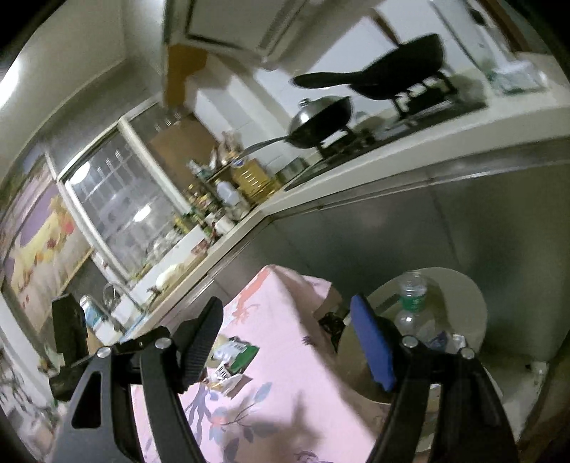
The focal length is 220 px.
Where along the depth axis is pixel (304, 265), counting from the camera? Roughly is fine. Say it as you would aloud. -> One hundred five centimetres.
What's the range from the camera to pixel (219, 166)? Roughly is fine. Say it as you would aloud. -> One hundred twenty-four centimetres.
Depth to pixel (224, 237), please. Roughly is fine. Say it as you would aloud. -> One hundred eight centimetres.
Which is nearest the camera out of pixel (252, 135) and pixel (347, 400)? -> Pixel (347, 400).
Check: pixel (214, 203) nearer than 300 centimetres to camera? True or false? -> True.
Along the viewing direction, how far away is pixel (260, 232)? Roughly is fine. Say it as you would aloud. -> Ninety-seven centimetres.
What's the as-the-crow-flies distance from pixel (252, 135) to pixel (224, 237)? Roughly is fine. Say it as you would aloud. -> Sixty-four centimetres.
